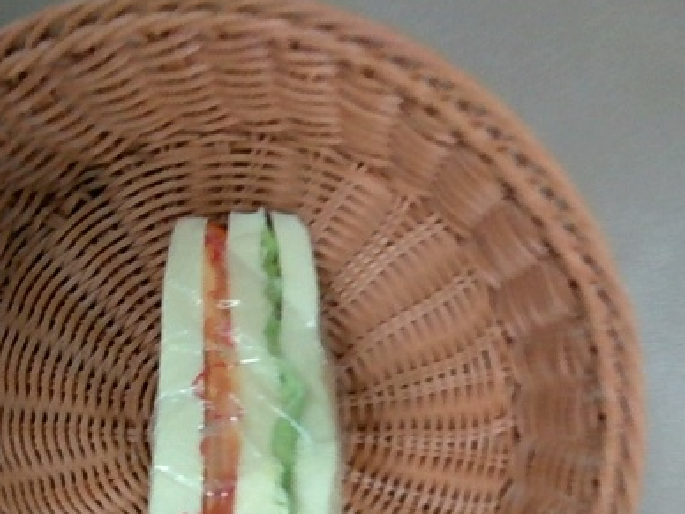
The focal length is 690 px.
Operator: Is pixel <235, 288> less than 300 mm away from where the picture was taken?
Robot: Yep
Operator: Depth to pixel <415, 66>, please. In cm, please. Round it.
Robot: 22 cm, roughly.
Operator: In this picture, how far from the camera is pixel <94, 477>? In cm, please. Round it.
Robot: Maybe 27 cm.
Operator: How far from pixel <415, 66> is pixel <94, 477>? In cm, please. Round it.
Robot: About 20 cm, straight-line.
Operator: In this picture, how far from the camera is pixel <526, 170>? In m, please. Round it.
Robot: Depth: 0.22 m.
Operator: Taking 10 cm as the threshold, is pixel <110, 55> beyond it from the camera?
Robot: Yep
